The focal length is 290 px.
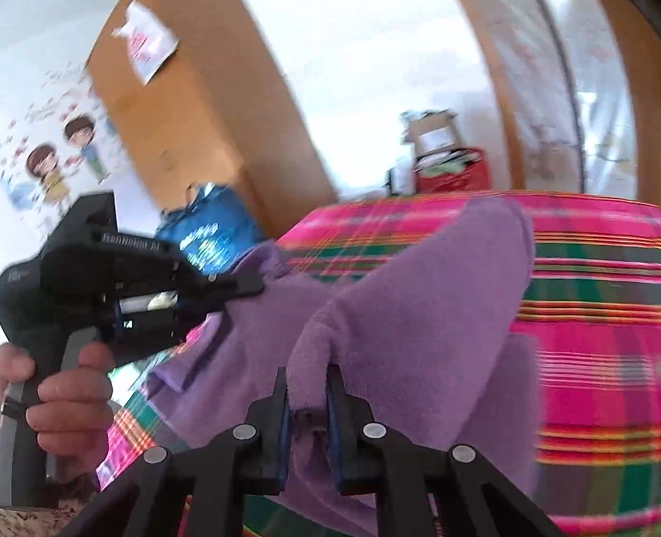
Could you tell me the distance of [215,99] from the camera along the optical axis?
3.084 feet

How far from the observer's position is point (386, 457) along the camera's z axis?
6.3 cm

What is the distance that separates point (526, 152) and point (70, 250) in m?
1.67

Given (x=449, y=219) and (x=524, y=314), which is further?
(x=449, y=219)

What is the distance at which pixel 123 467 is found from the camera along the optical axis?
0.713 ft

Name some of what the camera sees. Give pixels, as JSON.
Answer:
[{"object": "plaid bed", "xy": [605, 344]}]

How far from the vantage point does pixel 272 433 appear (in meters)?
0.08

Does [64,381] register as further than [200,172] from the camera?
No

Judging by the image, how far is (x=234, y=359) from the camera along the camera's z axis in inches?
11.85

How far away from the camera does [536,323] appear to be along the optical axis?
0.711 feet

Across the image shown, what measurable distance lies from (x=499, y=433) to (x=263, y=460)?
15.9 cm

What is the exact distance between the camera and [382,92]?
1.14 metres

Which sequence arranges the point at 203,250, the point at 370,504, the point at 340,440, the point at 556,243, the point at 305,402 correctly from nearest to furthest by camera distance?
1. the point at 340,440
2. the point at 305,402
3. the point at 370,504
4. the point at 556,243
5. the point at 203,250

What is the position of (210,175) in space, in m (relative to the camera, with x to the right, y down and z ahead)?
(-0.503, -0.408, 1.135)

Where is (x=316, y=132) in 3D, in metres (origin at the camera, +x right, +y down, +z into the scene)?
(-0.065, -0.722, 1.429)

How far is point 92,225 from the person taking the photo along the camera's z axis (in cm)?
12.0

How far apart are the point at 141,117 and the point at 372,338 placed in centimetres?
152.2

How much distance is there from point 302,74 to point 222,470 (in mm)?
1572
